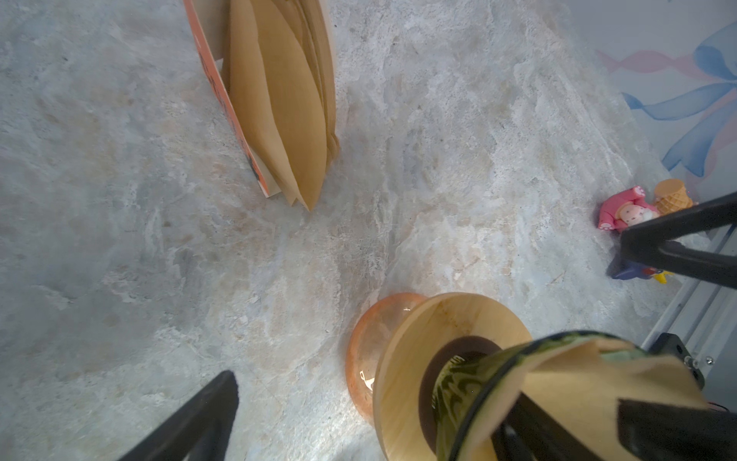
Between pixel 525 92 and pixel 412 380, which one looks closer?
pixel 412 380

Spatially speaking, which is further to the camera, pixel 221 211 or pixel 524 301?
pixel 524 301

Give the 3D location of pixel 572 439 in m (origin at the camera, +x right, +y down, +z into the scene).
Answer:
(0.050, 0.046, 0.062)

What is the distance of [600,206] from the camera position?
308 mm

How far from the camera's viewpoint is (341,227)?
0.755ft

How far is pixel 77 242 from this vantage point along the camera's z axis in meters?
0.184

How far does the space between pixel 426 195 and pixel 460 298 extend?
135 millimetres

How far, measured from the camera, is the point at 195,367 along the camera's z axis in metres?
0.192

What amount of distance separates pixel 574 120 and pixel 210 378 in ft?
1.490

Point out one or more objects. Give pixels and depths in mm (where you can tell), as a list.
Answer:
- wooden collar (415, 342): 130 mm
- dripper (467, 383)

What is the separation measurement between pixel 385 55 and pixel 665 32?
0.366 m

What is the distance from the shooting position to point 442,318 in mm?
134

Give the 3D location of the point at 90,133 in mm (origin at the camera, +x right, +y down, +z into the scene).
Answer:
(-205, -72, 193)

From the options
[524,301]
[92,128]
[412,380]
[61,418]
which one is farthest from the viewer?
[524,301]

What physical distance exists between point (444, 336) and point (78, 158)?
0.911 ft

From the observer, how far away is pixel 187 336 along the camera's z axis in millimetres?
193

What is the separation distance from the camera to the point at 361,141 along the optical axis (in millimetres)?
244

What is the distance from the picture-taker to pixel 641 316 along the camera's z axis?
0.303 metres
